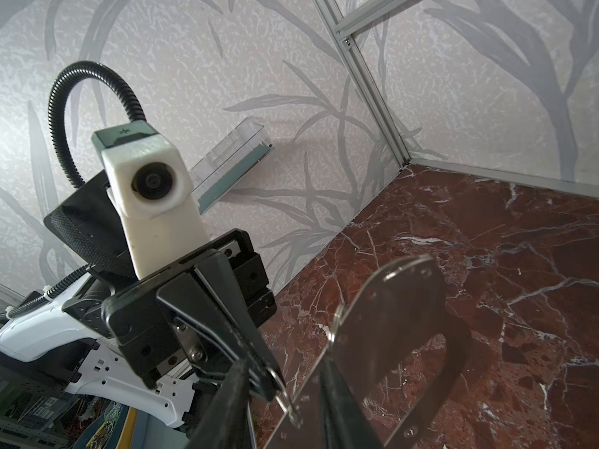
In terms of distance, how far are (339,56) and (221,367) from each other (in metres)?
0.751

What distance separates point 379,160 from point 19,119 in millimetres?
909

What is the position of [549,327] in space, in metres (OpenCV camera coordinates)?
(0.335, 0.130, 0.367)

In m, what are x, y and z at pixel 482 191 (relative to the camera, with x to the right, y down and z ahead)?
(0.384, -0.065, 0.570)

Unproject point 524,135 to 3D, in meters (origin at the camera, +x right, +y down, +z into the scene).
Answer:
(0.413, -0.154, 0.504)

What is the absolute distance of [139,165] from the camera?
0.373ft

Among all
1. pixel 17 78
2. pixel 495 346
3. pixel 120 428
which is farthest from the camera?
pixel 120 428

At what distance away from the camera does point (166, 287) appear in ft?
0.450

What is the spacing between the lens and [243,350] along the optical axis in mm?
112

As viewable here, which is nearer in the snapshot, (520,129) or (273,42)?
(520,129)

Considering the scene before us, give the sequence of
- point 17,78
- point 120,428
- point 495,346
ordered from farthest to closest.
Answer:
1. point 120,428
2. point 17,78
3. point 495,346

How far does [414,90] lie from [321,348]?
59.8 cm

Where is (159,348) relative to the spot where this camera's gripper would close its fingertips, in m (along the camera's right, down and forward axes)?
(-0.081, 0.023, 0.060)

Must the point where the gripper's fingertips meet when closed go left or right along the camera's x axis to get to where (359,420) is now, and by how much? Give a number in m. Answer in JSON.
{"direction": "right", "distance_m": 0.024}

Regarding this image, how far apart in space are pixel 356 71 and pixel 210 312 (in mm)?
736

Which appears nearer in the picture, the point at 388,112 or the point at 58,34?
the point at 58,34

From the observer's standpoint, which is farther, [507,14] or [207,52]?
[207,52]

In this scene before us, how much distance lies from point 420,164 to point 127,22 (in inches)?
30.89

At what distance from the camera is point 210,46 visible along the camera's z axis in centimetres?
57.4

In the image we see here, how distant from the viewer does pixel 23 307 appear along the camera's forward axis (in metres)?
0.333

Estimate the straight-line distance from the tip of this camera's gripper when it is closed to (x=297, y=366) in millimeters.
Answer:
525

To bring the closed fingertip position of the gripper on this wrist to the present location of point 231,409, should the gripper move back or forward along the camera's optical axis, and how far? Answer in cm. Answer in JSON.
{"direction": "back", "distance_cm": 2.7}

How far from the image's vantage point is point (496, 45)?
1.424ft

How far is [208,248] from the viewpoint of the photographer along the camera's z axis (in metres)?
0.176

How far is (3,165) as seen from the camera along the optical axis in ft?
1.634

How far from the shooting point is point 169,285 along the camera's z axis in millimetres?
138

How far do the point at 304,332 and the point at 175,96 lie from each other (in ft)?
1.998
